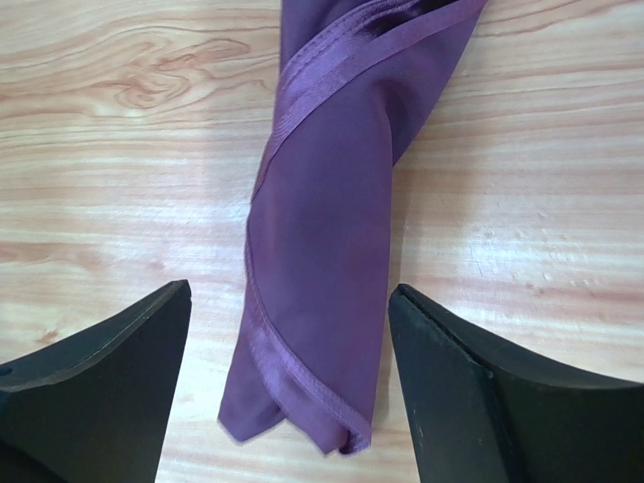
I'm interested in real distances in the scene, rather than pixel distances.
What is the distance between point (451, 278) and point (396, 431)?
0.096 m

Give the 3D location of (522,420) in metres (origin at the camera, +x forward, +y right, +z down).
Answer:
(0.064, 0.029, 0.026)

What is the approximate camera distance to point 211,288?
9.86 inches

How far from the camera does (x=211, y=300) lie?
0.828 feet

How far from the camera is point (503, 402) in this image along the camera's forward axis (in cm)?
7.0

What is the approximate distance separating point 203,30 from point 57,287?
0.625 ft

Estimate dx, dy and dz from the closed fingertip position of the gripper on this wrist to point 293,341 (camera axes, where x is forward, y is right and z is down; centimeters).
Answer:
(3.6, 0.0, 2.6)

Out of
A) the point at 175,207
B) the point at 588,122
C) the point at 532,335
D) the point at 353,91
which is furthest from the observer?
the point at 175,207

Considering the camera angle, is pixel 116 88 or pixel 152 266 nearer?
pixel 116 88

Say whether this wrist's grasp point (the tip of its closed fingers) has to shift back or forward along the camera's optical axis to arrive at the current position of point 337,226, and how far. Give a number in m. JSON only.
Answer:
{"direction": "forward", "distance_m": 0.030}

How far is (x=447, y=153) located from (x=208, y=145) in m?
0.122

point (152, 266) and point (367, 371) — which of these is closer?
point (367, 371)

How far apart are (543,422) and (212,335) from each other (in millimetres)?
224

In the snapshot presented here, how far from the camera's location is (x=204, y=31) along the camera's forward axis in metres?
0.215

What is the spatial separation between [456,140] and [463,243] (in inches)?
1.95

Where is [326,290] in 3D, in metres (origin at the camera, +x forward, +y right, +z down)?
(0.184, 0.001, 0.021)

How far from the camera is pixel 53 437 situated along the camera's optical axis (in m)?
0.063

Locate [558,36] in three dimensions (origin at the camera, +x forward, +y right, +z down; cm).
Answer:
(18.7, 9.9, -8.6)

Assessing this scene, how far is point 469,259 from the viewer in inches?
8.53

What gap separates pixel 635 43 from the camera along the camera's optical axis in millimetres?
183

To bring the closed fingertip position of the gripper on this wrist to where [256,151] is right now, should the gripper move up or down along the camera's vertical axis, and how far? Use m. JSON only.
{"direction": "up", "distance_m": 0.064}

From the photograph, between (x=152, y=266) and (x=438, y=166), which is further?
(x=152, y=266)

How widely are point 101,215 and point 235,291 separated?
0.313 feet

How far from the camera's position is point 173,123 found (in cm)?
23.0

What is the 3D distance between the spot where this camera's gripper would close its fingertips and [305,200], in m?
0.042

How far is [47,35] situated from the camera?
232mm

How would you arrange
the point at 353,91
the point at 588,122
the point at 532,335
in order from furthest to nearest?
the point at 532,335
the point at 588,122
the point at 353,91
